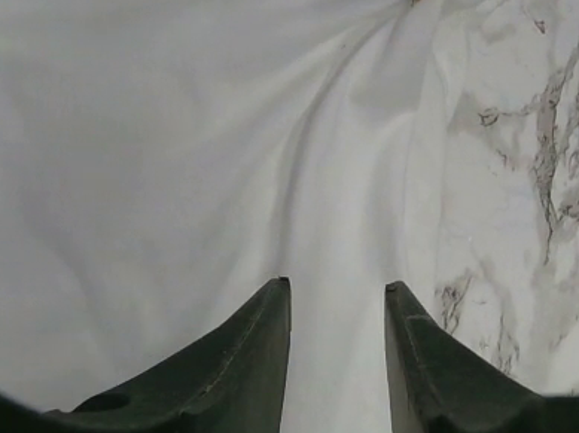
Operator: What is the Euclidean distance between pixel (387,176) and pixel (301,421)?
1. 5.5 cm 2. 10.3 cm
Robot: 2
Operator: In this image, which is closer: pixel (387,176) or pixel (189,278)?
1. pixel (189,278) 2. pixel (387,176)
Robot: 1
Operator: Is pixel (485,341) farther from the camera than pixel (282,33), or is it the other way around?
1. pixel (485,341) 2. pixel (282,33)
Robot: 1
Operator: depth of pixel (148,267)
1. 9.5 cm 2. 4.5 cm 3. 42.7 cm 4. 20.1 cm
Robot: 4
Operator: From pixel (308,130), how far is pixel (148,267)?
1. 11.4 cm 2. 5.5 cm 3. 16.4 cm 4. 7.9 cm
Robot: 4
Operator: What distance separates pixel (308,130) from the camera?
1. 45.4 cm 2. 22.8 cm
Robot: 2
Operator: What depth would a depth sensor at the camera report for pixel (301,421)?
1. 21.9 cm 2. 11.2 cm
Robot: 1
